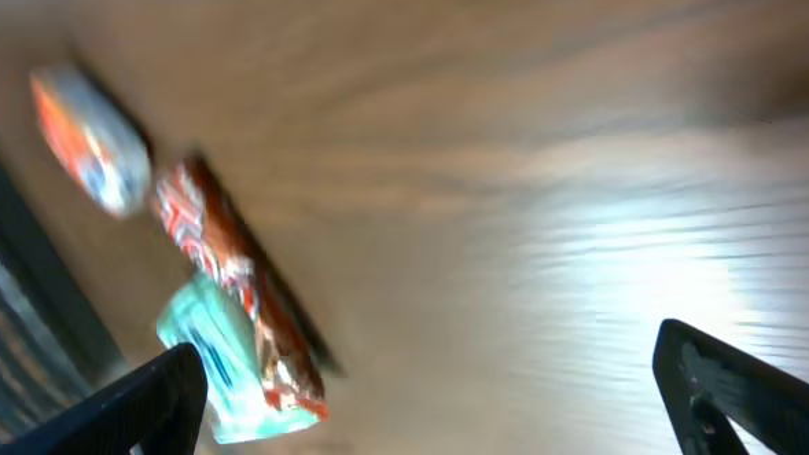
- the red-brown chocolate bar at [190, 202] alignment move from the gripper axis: 0.129 m left / 0.031 m down.
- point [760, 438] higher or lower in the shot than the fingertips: Lower.
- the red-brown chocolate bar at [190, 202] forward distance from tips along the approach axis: 0.156 m.
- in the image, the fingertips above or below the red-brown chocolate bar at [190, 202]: Below.
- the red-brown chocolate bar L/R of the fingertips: Left.
